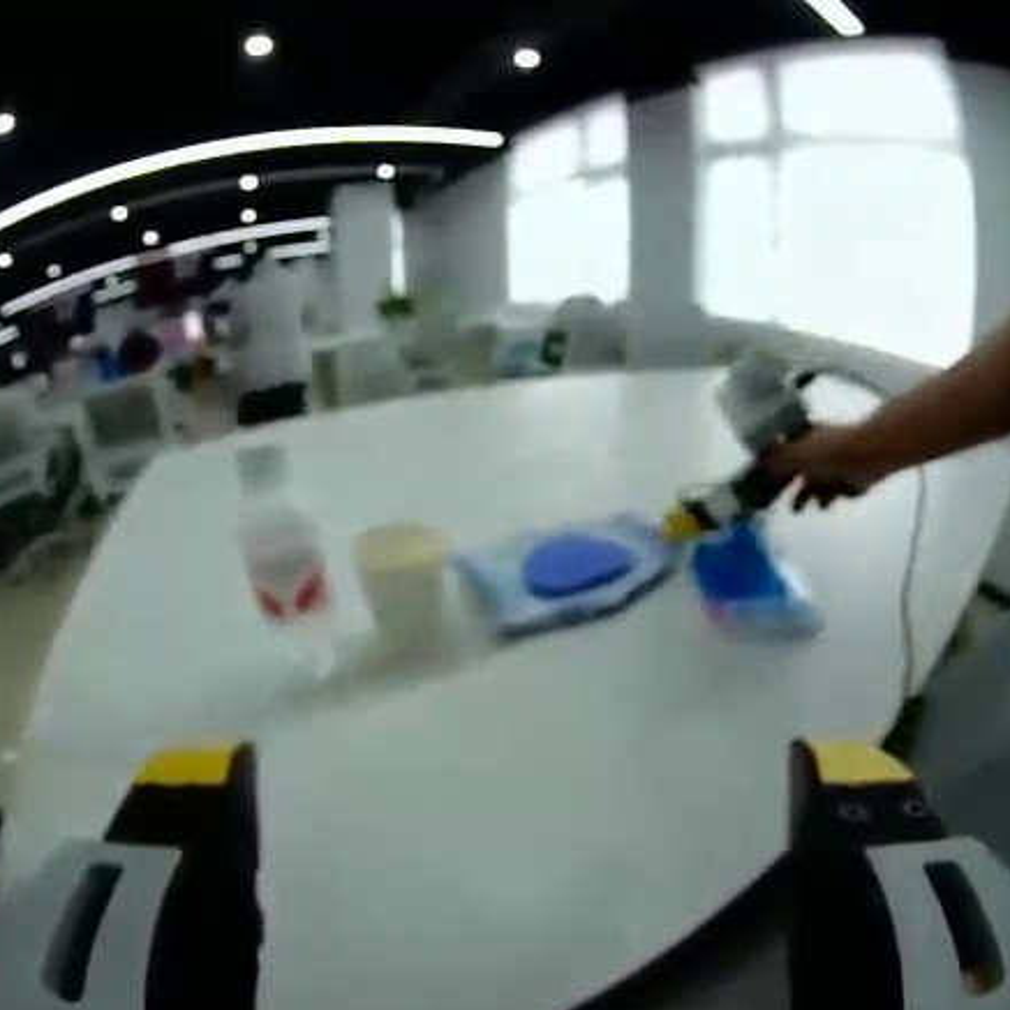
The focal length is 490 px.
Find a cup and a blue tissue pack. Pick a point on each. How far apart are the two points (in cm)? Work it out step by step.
Cup: pixel (400, 555), depth ≈ 34.0 cm
Blue tissue pack: pixel (546, 578), depth ≈ 42.8 cm
Difference across the image ≈ 11.0 cm
Depth difference = 42.8 - 34.0 = 8.8 cm
Distance = √(difference across the image² + depth difference²) = √(11.0² + 8.8²) = 14.1 cm
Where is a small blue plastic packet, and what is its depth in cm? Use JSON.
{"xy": [752, 595], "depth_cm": 38.9}
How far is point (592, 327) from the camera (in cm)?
236.6
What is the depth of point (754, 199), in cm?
208.6
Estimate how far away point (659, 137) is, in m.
2.360
